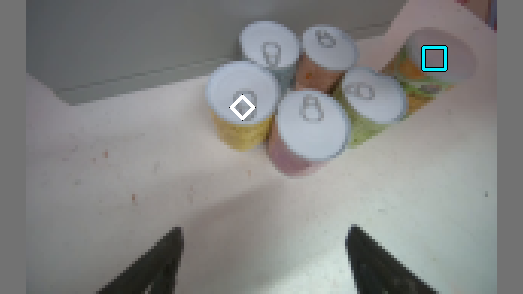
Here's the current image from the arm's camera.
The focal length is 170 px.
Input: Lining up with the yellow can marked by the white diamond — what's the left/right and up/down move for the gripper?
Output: 0.018 metres left / 0.046 metres up.
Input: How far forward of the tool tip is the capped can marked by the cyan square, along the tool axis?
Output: 0.139 metres.
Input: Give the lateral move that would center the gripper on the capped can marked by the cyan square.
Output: 0.192 metres right.
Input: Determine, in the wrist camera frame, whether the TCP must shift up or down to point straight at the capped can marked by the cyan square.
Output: Up.
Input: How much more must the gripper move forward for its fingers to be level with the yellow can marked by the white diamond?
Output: 0.098 metres.
